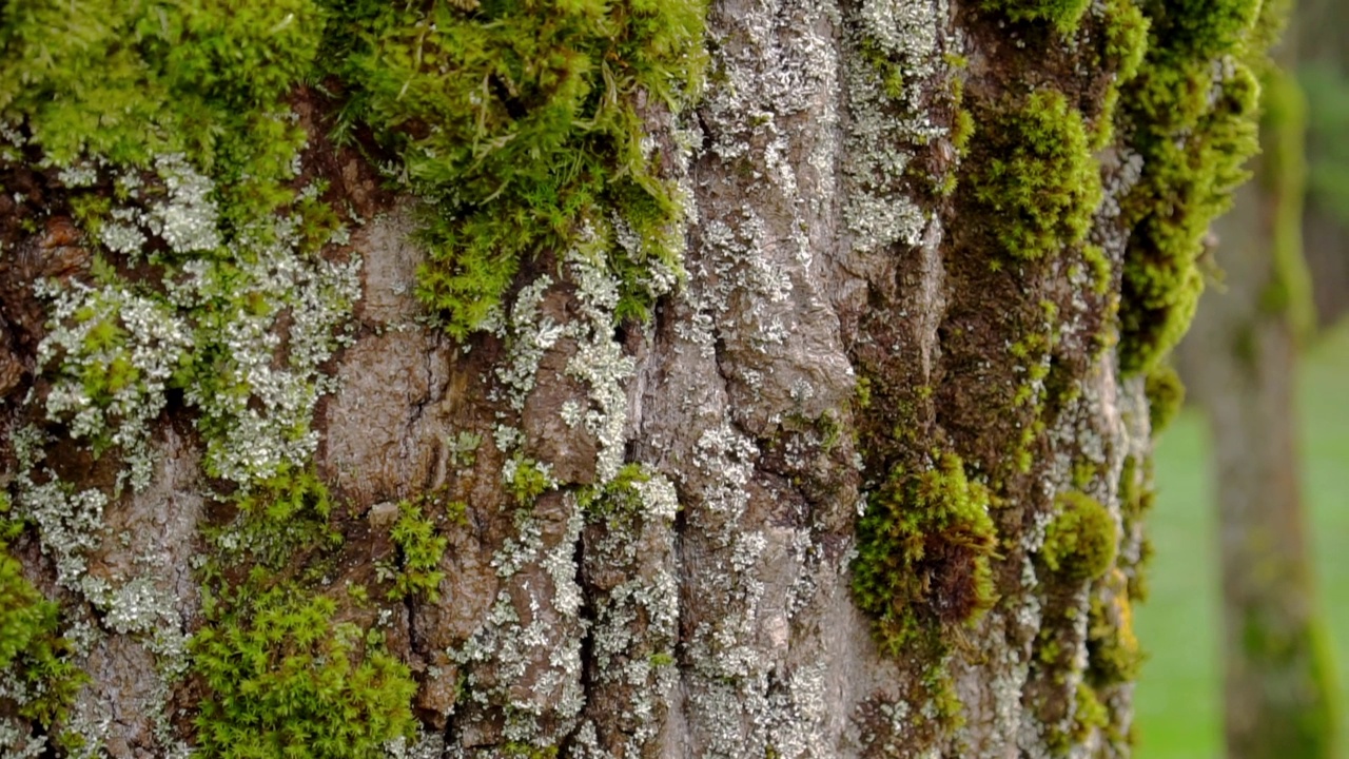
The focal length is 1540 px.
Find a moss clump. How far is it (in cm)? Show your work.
Pixel: (294, 678)
Edges: (192, 646), (413, 719)
Span in the image = sqrt((413 - 192)^2 + (719 - 646)^2) = 233 px
Real span ≈ 7.7 cm
Depth = focal length * real span / span in the image = 1540 * 7.7 / 233 = 50.9 cm
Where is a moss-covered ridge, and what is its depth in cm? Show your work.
Pixel: (923, 552)
Edges: (899, 653), (950, 455)
Span in the image = sqrt((950 - 899)^2 + (653 - 455)^2) = 204 px
Real span ≈ 7.3 cm
Depth = focal length * real span / span in the image = 1540 * 7.3 / 204 = 55.1 cm
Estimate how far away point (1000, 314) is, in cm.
55.6
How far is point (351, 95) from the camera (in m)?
0.499
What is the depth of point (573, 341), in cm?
51.3
